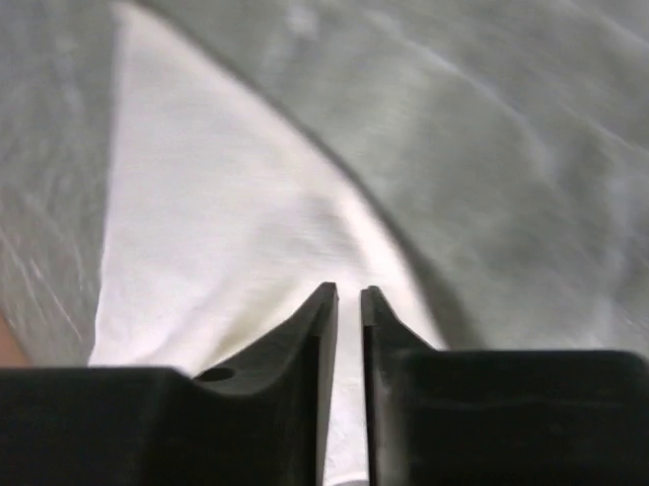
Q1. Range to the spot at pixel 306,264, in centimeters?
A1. 21.5 centimeters

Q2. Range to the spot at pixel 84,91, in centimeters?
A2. 29.4 centimeters

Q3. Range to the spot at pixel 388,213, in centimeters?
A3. 17.5 centimeters

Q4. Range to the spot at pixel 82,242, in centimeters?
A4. 37.3 centimeters

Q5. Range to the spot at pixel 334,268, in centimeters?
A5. 20.4 centimeters

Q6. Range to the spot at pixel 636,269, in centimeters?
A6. 12.5 centimeters

